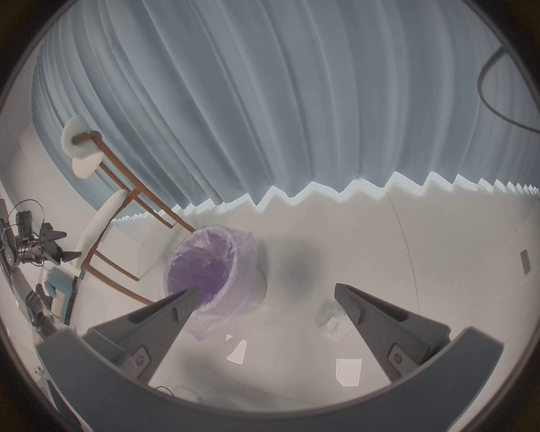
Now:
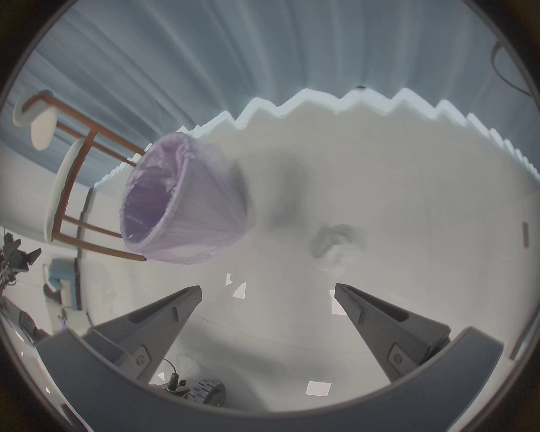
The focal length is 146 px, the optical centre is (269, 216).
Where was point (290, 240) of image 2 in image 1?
[298, 312]
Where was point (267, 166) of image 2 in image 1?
[282, 249]
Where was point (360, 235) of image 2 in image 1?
hidden
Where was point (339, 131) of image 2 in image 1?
[339, 220]
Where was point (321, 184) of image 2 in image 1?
[324, 267]
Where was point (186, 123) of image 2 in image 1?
[215, 198]
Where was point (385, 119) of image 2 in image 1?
[378, 205]
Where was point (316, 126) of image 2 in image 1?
[322, 216]
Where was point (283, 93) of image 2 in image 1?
[295, 185]
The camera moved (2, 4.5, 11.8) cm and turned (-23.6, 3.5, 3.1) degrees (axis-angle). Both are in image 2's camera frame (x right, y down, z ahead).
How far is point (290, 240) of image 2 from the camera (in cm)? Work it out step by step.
Match in image 1: (298, 312)
Lens distortion: too large to triangulate
Depth ≈ 34.6 cm
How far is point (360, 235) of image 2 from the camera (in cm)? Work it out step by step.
Match in image 1: hidden, so can't triangulate
Depth ≈ 29.4 cm
